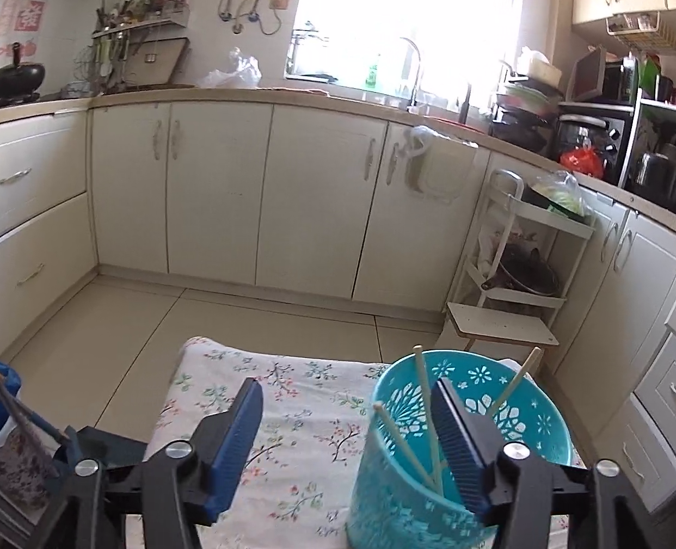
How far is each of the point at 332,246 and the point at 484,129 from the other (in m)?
1.02

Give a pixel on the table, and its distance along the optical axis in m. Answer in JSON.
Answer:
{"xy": [216, 381], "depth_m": 0.359}

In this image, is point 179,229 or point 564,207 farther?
point 179,229

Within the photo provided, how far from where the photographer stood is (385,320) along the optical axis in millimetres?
1311

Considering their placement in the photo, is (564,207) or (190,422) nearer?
(190,422)

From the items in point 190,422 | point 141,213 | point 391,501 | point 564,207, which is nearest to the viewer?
point 391,501

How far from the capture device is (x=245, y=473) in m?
0.26

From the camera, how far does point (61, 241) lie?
0.94m

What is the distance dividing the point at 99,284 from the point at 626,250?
199.2 cm

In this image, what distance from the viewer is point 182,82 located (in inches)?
52.61

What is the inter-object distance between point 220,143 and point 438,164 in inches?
28.13

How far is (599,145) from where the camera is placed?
1.01 meters

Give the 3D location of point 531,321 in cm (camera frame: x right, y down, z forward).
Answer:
(65.9, 14.9, 99.7)

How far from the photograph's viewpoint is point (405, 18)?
127.9 centimetres

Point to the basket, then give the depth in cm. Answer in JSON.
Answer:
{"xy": [401, 511], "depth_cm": 14.2}

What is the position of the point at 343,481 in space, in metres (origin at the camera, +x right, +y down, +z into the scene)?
(0.005, 0.196, 0.275)

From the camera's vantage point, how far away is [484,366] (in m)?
0.23

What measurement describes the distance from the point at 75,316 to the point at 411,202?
4.387ft

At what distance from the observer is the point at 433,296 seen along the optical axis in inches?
50.04
